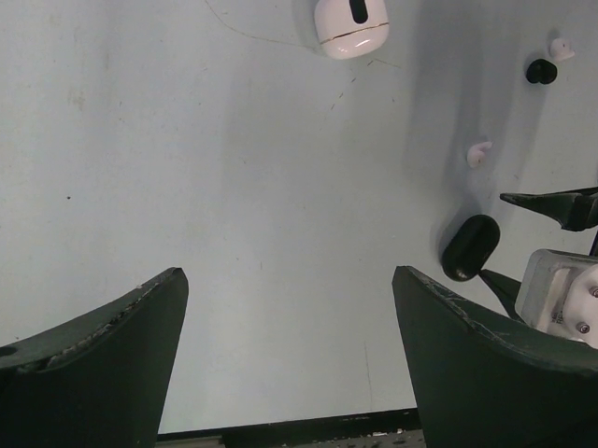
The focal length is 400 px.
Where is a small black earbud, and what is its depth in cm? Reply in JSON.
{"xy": [542, 70], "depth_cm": 36.3}
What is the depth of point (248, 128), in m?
0.285
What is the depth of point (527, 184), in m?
0.396
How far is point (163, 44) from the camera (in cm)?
25.4
